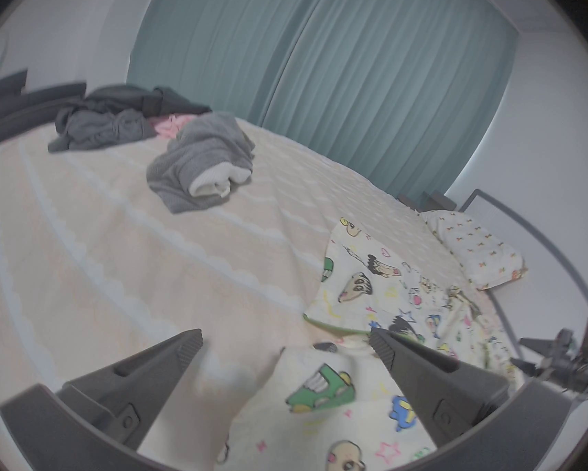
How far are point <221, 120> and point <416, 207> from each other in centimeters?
Straight-line distance, point <221, 120> to point <416, 207>: 153.3 cm.
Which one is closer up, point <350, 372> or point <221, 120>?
Between point <350, 372> and point <221, 120>, the one more in the foreground is point <350, 372>.
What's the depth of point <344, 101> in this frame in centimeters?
The scene depth at point <344, 101> is 112.4 cm.
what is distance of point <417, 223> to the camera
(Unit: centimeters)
The depth of point <417, 223> is 83.6 cm.
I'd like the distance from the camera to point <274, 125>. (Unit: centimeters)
Point <274, 125> appears at a camera distance of 128.0 cm.
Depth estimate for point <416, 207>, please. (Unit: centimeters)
In camera coordinates, point <416, 207> has a depth of 130.4 cm.
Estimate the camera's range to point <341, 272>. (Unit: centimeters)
From the viewpoint of this photo, point <341, 272> is 20.8 cm away.
